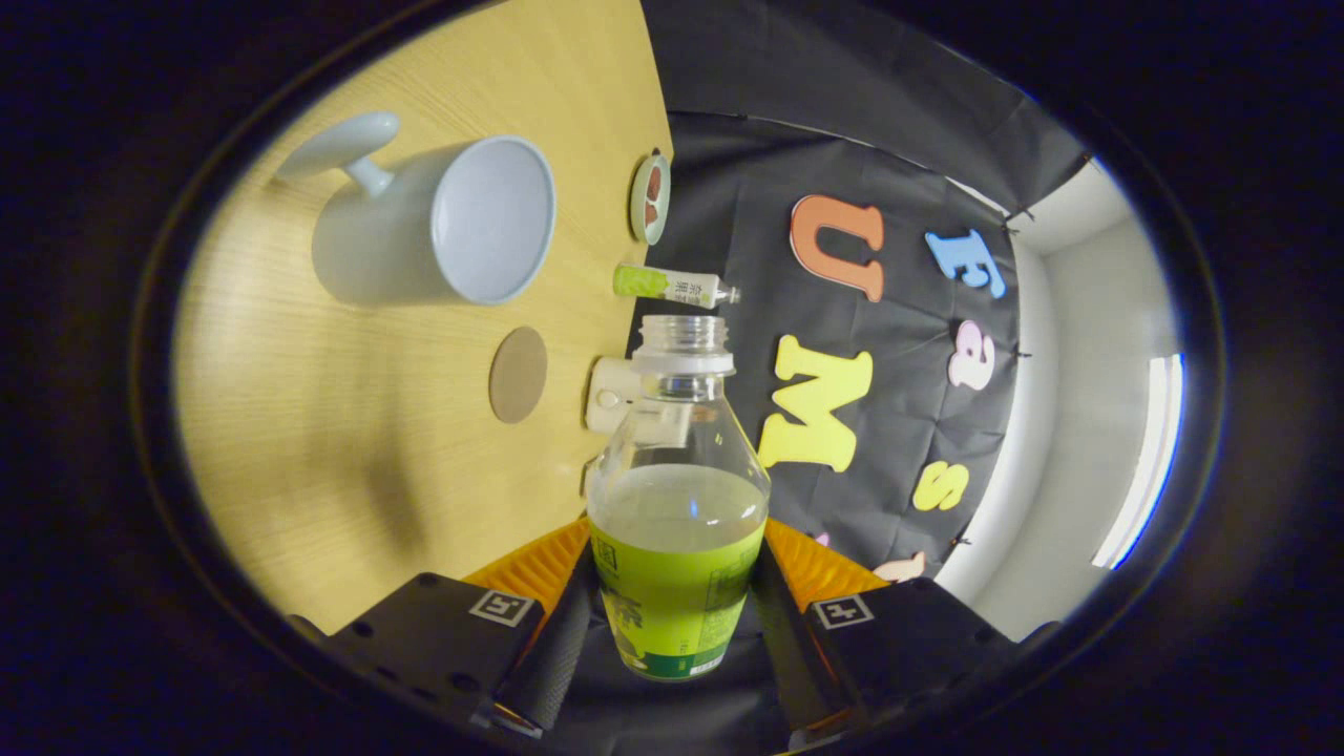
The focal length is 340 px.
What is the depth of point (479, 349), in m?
0.263
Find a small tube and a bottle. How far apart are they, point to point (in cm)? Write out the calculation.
Small tube: at (672, 284), depth ~ 50.5 cm
Bottle: at (677, 504), depth ~ 9.6 cm
Gap in the image plane ~ 22.1 cm
Depth gap = 50.5 - 9.6 = 40.9 cm
Distance = sqrt(gap in the image plane**2 + depth gap**2) = sqrt(22.1**2 + 40.9**2) = 46.5 cm
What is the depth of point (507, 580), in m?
0.081
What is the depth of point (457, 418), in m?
0.244
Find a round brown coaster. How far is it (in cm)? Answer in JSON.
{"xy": [518, 374], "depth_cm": 33.1}
